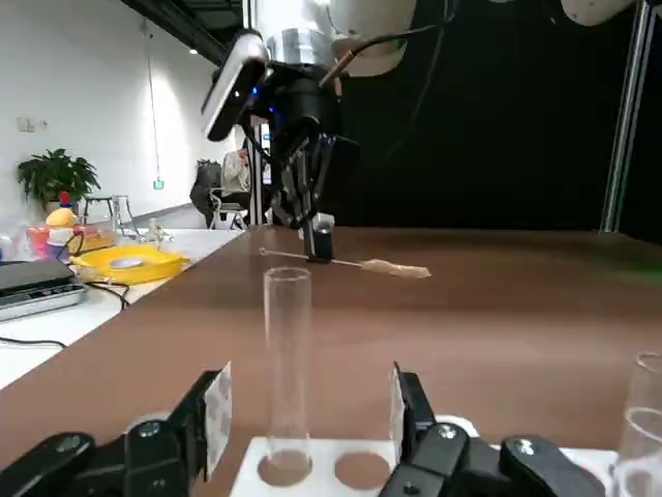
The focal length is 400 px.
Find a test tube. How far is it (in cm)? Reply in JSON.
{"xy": [288, 289], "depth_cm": 15.3}
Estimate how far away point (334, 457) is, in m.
0.173
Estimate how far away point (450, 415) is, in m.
0.355
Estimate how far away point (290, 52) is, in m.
0.454
